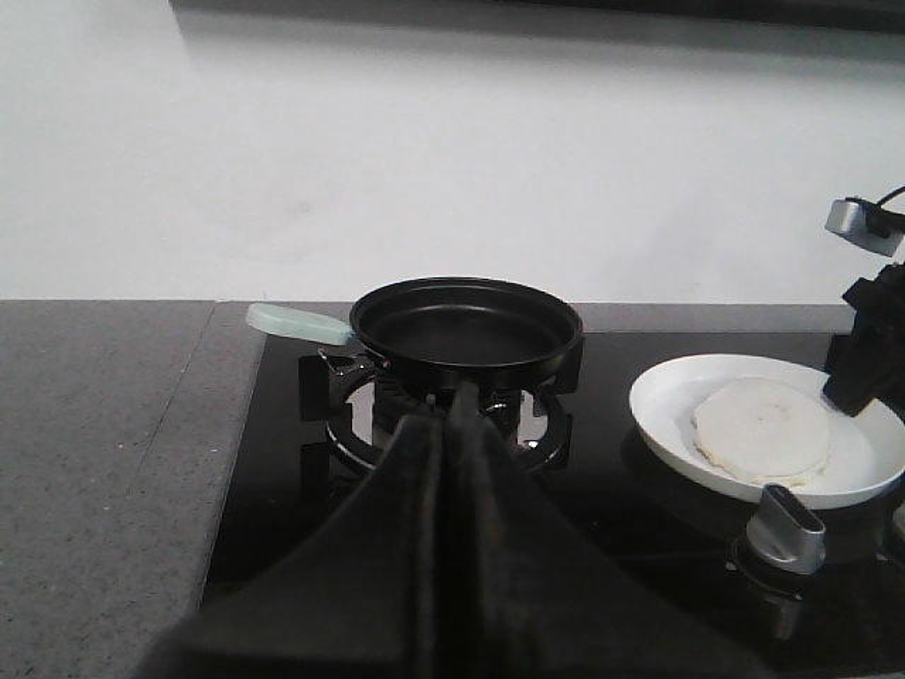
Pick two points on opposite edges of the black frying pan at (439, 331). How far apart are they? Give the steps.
True size ≈ 20.9 cm
Edges: (270, 333), (581, 333)
Apparent size = 581 - 270 = 311 px
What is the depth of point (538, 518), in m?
0.083
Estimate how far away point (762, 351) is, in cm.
70.3
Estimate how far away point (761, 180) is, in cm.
78.2
